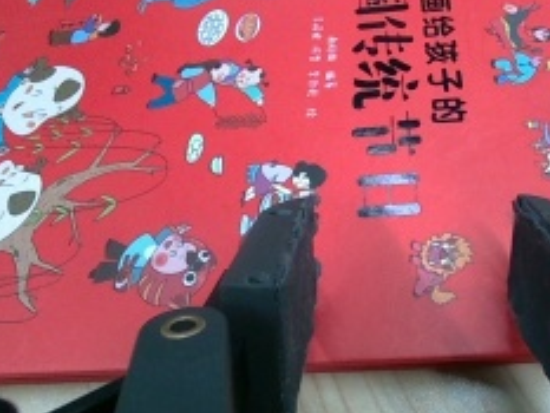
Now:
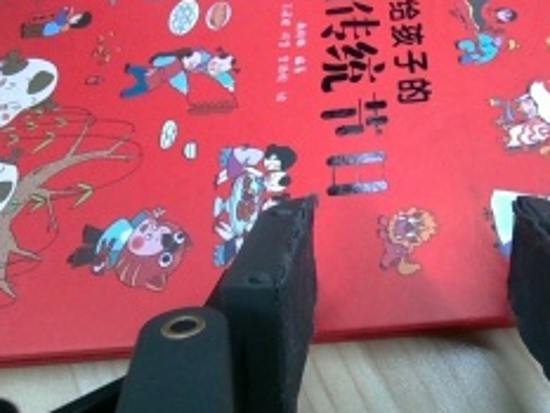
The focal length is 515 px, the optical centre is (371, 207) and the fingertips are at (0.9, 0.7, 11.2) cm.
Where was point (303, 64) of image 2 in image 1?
[334, 80]
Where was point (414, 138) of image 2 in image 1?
[448, 159]
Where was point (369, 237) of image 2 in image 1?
[401, 262]
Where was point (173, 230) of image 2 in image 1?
[198, 247]
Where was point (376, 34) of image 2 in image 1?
[409, 50]
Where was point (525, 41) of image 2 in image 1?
out of view
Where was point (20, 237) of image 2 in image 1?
[41, 249]
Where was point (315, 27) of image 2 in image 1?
[346, 41]
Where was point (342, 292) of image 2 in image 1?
[372, 319]
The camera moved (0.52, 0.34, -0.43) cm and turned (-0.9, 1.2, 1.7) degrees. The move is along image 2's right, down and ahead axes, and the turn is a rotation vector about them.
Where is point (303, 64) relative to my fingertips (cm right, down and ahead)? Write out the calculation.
Match in image 1: (334, 80)
Lens distortion: small
Without the rotation = (334, 80) rotated by (0.9, -1.2, -1.7) degrees = (319, 72)
Disparity in x = 319 - 303 = 16 px
Pixels from centre = 319 - 371 = -52 px
Depth = (focal length * move right - pixels from centre * move ahead) / disparity = (515 * 0.52 - (-52) * (-0.43)) / 16 = (267.8 - 22.36) / 16 = 245.44 / 16 = 15.3 cm
Right of the camera = (x - centre x) * depth / focal length = (303 - 371) * 15.3 / 515 = -2.0 cm
Down from the camera = (y - centre y) * depth / focal length = (64 - 207) * 15.3 / 515 = -4.2 cm
From the fingertips = (right, down, depth) - fingertips = (-2.0, -4.2, 15.3) - (0.9, 0.7, 11.2) = (-2.9, -4.9, 4.1) cm
Between the fingers? no
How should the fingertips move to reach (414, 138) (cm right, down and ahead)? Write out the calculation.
Match in image 1: (448, 159)
Lens distortion: small
Without the rotation = (448, 159) rotated by (0.9, -1.2, -1.7) degrees = (436, 149)
Disparity in x = 436 - 414 = 22 px
Pixels from centre = 436 - 371 = 65 px
Depth = (focal length * move right - pixels from centre * move ahead) / disparity = (515 * 0.52 - 65 * (-0.43)) / 22 = (267.8 - (-27.95)) / 22 = 295.75 / 22 = 13.4 cm
Right of the camera = (x - centre x) * depth / focal length = (414 - 371) * 13.4 / 515 = 1.1 cm
Down from the camera = (y - centre y) * depth / focal length = (138 - 207) * 13.4 / 515 = -1.8 cm
From the fingertips = (right, down, depth) - fingertips = (1.1, -1.8, 13.4) - (0.9, 0.7, 11.2) = (0.2, -2.5, 2.2) cm
Between the fingers? no
